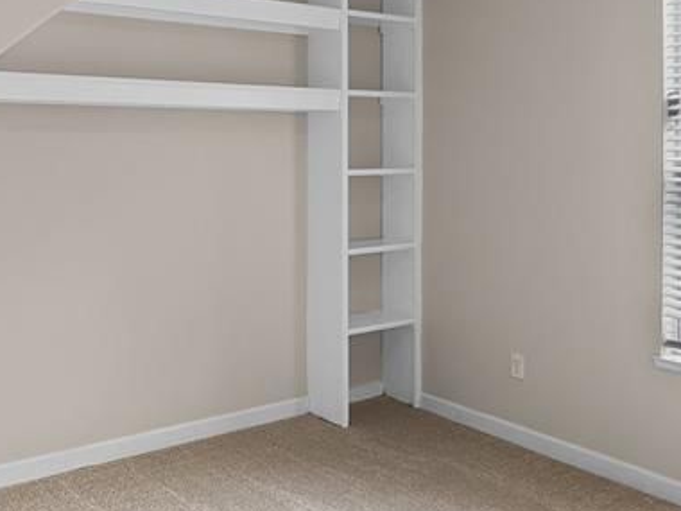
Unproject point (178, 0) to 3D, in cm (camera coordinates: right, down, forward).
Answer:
(-65, -102, 358)

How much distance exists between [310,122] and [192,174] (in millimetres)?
668

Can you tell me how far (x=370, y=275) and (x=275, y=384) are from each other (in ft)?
2.52

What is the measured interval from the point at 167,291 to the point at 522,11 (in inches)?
78.3

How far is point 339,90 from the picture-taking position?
420 centimetres

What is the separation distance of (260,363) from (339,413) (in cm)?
43

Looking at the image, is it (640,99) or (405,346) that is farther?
(405,346)

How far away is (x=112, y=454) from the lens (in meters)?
3.92

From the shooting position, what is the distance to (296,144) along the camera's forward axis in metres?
4.45

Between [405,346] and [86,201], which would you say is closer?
[86,201]

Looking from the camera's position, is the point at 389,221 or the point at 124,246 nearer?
the point at 124,246

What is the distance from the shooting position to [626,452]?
12.5 feet

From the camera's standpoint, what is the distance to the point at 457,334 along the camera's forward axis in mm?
4528

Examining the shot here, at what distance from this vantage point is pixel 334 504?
3560 mm

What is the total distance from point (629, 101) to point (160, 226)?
6.61ft

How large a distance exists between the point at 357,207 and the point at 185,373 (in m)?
1.24

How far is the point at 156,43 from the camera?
388cm

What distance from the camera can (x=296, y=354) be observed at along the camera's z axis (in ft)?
15.0

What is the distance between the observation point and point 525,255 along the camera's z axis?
415 centimetres

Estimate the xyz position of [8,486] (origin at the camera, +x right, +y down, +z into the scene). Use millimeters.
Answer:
(-1288, 880, 3613)

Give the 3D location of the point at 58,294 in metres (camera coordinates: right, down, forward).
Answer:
(-1.15, 0.15, 3.72)
